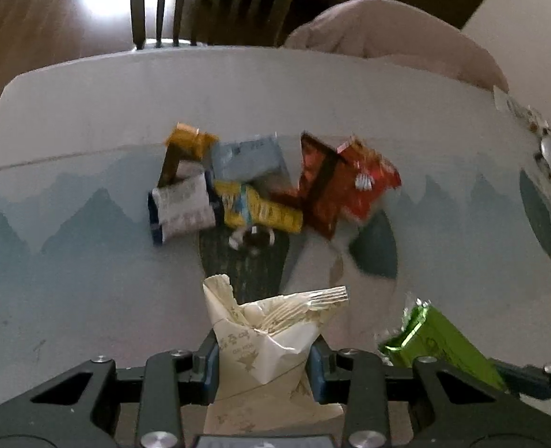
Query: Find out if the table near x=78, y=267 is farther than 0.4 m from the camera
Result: no
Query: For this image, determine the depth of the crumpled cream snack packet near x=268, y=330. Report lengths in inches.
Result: 5.1 in
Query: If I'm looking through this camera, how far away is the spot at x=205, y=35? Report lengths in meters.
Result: 1.637 m
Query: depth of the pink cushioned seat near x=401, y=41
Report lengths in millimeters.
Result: 705 mm
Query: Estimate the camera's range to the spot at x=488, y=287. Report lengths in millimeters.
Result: 452 mm
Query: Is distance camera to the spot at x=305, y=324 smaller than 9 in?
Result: yes
